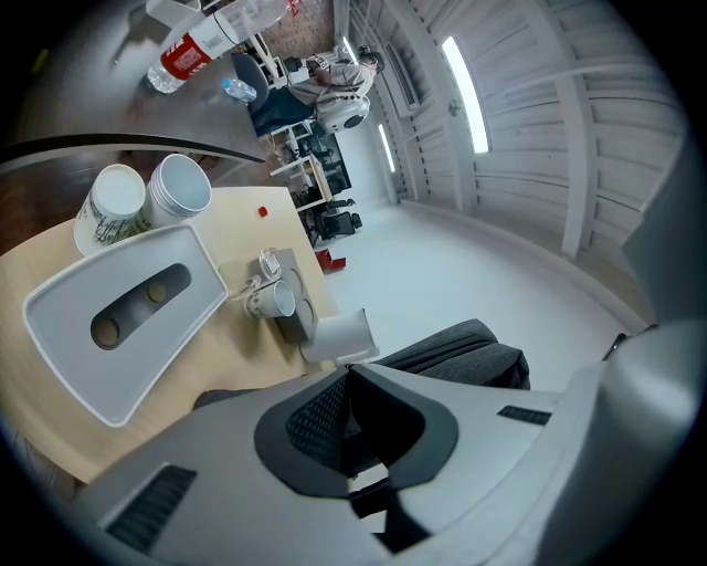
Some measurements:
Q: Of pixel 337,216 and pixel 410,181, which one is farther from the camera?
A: pixel 410,181
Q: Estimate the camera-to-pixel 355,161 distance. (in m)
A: around 4.23 metres
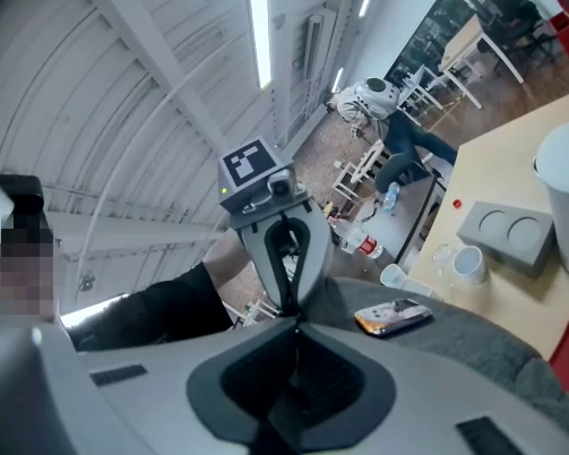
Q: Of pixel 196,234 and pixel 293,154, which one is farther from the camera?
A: pixel 293,154
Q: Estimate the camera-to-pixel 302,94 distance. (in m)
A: around 3.53 metres
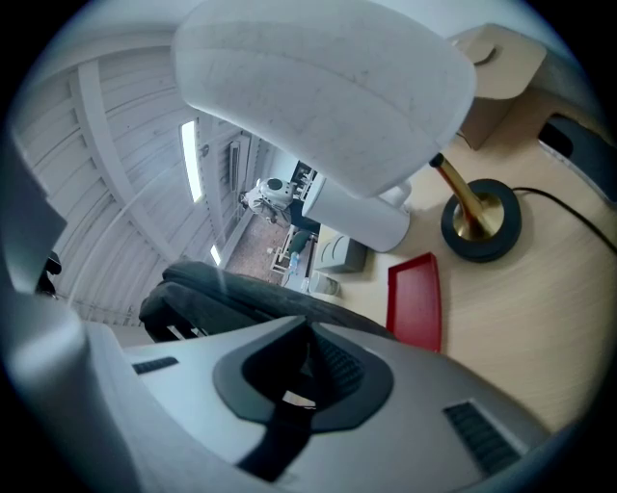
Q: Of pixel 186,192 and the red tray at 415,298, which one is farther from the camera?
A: pixel 186,192
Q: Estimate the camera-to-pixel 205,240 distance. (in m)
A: around 3.56 metres
